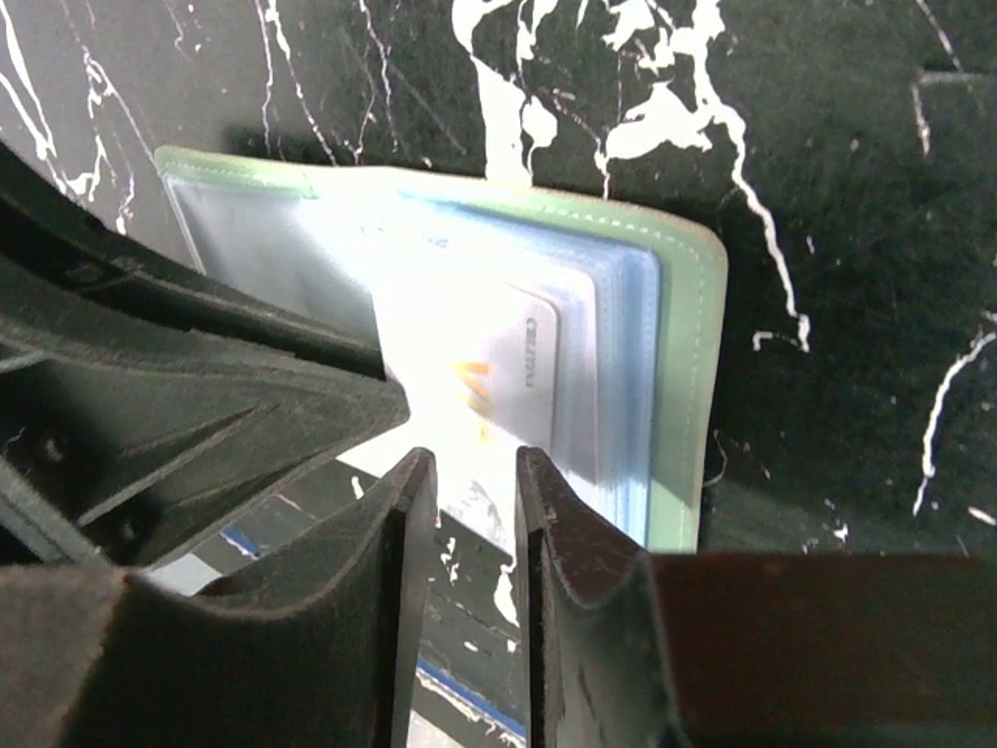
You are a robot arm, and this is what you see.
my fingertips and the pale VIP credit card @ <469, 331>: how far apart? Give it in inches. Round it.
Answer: 1
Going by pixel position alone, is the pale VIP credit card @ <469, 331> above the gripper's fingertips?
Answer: yes
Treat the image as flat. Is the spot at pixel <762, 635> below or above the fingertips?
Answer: below
